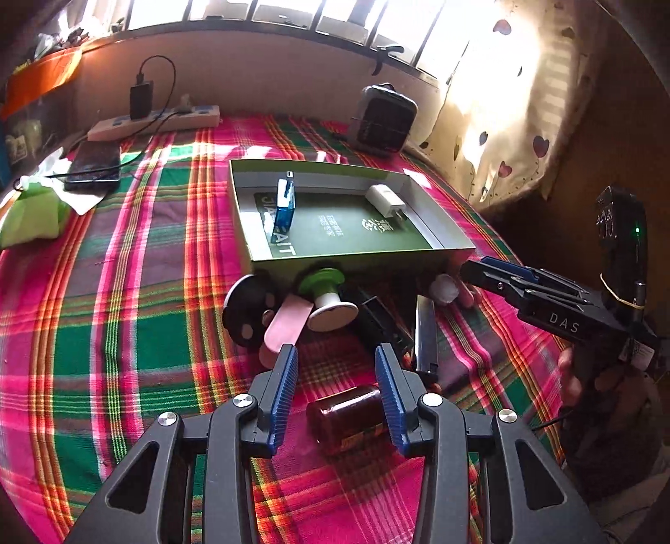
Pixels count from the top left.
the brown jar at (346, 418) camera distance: 0.113 m.
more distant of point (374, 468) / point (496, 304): Point (496, 304).
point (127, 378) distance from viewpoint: 0.110 m.
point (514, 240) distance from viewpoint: 0.845 m.
